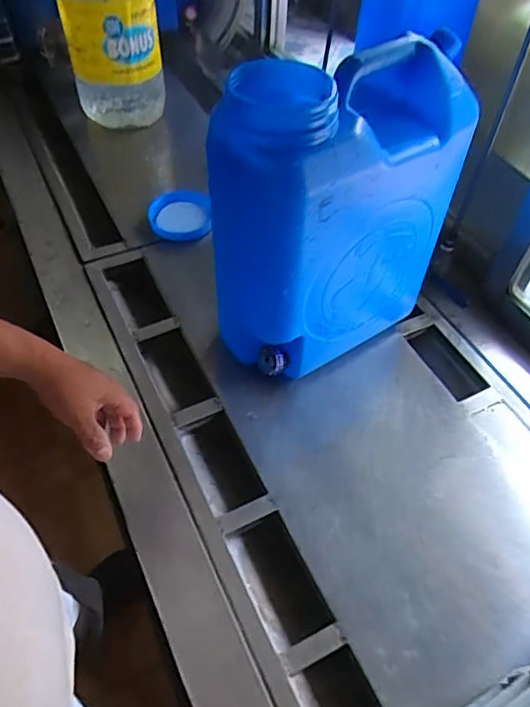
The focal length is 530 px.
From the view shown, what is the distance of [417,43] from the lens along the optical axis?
0.638 m

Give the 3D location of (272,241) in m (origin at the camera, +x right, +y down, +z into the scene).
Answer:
(0.010, -0.135, 0.646)

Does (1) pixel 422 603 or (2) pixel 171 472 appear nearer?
(1) pixel 422 603

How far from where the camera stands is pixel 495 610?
0.657 metres

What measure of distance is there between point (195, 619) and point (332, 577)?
177 millimetres

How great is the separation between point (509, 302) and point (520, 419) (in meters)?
0.234

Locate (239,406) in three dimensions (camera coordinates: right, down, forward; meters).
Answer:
(-0.039, 0.082, 0.825)

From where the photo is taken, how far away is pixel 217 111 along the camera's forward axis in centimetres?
58.9

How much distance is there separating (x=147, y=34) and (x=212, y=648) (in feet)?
4.067

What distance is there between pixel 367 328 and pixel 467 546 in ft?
1.148

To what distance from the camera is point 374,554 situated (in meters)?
0.696

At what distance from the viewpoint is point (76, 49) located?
1205mm

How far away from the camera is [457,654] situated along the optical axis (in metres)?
0.627

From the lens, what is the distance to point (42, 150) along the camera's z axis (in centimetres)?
128.2

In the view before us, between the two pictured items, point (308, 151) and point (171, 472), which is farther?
point (171, 472)

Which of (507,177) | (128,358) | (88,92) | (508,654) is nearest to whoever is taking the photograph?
(508,654)

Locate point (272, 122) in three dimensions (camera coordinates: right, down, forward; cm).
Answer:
(0.7, -23.5, 54.4)

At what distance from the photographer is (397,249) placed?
0.740 meters

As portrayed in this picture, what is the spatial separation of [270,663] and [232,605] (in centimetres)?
7.5

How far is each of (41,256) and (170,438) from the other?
486 millimetres

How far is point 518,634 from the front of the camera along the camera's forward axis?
0.644 metres

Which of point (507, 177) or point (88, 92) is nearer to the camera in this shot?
point (507, 177)

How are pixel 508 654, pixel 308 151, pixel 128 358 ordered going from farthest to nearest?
pixel 128 358
pixel 508 654
pixel 308 151
